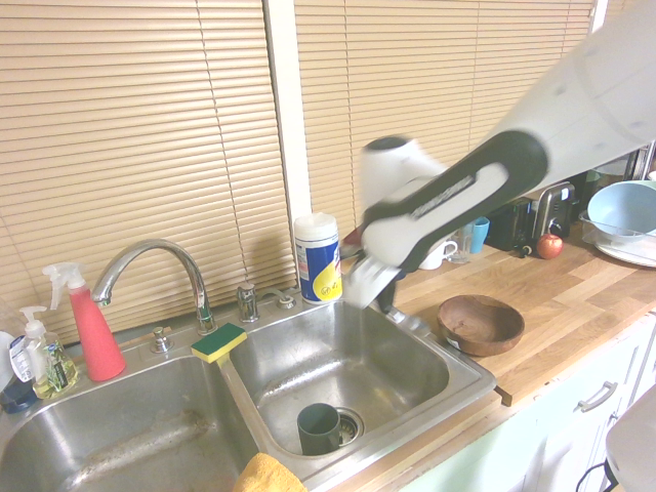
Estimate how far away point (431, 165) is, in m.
0.578
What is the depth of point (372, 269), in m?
0.657
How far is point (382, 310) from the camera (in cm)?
80.1
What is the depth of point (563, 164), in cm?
39.2
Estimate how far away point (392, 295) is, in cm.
77.8
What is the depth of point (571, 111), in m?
0.375
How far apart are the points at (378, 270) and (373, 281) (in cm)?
2.2
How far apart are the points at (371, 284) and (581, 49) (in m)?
0.415
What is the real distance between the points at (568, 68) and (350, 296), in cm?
43.7
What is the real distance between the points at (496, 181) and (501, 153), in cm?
3.0
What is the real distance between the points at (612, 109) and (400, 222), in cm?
23.4
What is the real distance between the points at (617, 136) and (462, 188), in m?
0.141
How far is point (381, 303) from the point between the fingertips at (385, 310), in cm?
2.8
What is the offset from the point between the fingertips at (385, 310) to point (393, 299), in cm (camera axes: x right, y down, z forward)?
1.1, -2.3, -1.9
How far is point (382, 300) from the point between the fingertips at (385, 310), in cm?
3.9
